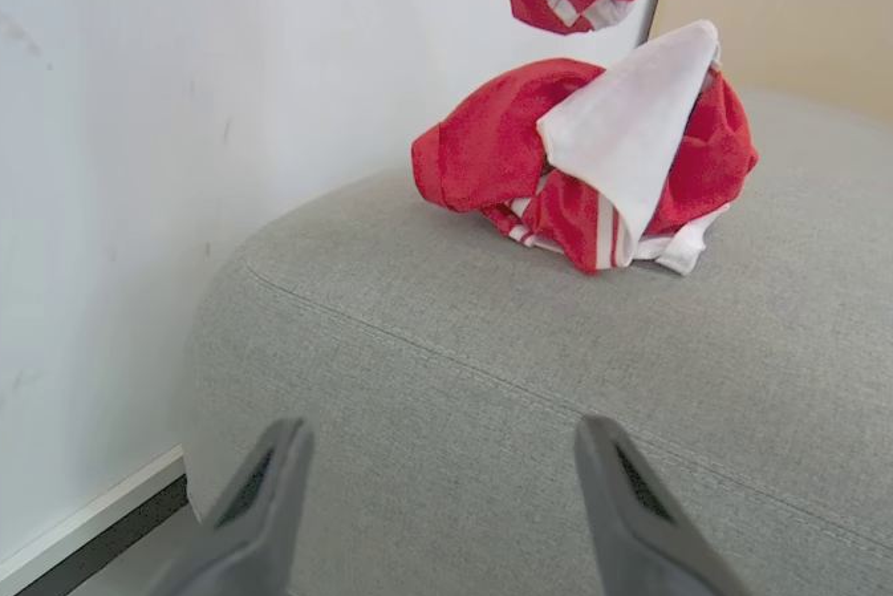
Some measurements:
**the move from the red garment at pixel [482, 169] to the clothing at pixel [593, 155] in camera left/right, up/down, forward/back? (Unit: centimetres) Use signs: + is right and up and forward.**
(6.1, 0.1, -2.1)

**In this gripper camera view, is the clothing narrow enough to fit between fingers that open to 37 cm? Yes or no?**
Yes

